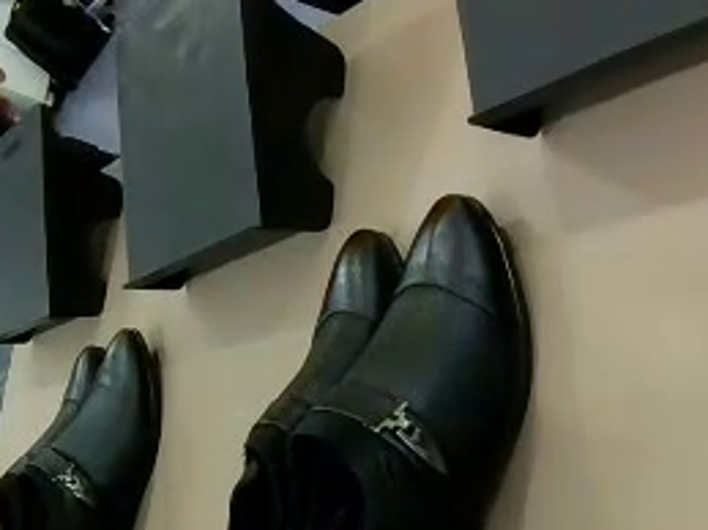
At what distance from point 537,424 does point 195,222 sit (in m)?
0.351

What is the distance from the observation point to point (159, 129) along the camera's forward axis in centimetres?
82.4

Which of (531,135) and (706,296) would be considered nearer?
(706,296)

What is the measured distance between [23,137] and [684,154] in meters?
0.821

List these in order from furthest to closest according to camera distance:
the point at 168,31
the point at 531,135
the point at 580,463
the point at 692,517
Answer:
the point at 168,31, the point at 531,135, the point at 580,463, the point at 692,517

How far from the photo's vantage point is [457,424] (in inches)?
19.86

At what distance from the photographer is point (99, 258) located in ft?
3.530

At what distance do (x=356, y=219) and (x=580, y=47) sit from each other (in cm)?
26.9

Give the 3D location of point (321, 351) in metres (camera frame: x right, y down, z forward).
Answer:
(-0.020, 0.052, 0.602)

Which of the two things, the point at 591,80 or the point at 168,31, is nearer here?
the point at 591,80

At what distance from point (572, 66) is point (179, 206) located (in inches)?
15.57

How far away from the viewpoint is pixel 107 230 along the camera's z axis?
1.086m

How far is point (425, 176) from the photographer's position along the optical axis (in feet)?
2.187

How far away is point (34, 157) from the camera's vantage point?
3.508ft

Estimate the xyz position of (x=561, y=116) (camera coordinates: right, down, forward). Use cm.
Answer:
(12.3, -8.9, 57.6)

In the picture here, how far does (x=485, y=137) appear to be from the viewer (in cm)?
62.6

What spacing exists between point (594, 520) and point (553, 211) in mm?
179

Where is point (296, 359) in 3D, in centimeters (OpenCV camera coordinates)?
(-4.1, 6.8, 72.0)

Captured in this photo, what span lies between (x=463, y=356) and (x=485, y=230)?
3.13 inches

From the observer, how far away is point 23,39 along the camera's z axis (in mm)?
4067

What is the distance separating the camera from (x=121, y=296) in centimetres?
101.6

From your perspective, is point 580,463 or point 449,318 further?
point 449,318

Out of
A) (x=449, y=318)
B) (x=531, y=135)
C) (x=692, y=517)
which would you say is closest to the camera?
(x=692, y=517)
